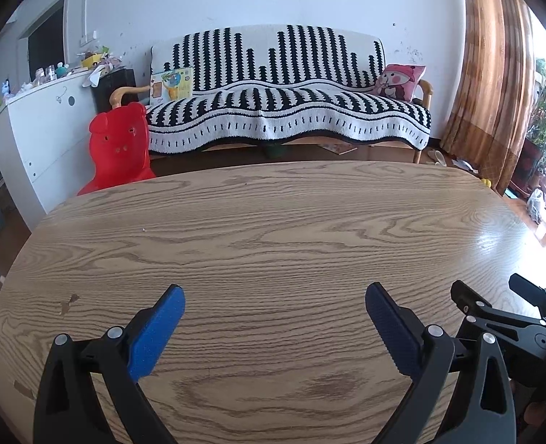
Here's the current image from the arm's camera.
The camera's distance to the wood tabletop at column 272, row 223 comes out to 0.287m.
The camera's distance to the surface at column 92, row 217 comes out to 0.307m.
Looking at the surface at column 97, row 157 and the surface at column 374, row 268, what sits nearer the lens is the surface at column 374, row 268.
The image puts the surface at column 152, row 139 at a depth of 0.826m.
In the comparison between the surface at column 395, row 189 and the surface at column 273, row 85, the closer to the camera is the surface at column 395, row 189.
